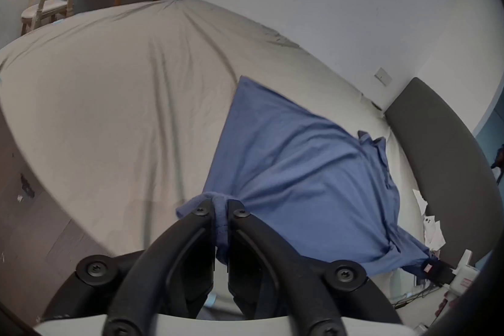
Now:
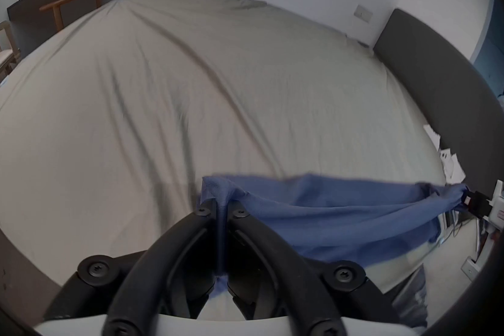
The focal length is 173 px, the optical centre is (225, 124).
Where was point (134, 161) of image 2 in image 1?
[164, 116]
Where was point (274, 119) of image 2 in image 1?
[278, 129]
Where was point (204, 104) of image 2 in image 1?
[228, 100]
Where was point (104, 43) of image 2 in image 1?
[158, 30]
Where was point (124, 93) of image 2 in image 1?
[169, 71]
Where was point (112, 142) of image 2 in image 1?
[150, 98]
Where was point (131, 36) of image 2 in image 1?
[182, 34]
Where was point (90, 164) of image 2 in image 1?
[126, 106]
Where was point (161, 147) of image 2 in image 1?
[188, 115]
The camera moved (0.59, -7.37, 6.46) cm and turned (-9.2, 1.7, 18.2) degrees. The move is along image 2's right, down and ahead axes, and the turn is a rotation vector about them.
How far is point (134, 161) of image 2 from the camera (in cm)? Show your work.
Match in image 1: (164, 116)
Lens distortion: too large to triangulate
Depth by eye ≈ 21.2 cm
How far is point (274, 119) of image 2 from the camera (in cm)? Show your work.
Match in image 1: (278, 129)
Lens distortion: small
With the camera's turn undone = (278, 129) rotated by (9.2, -1.7, -18.2) degrees = (268, 85)
Parallax in y = 85 - 119 = -34 px
Pixels from centre = 85 - 124 = -39 px
Depth = (focal length · move down - pixels from centre · move ahead) / parallax = (173 · (-7.37) - (-39) · 6.46) / (-34) = (-1275.01 - (-251.94)) / (-34) = -1023.07 / (-34) = 30.1 cm
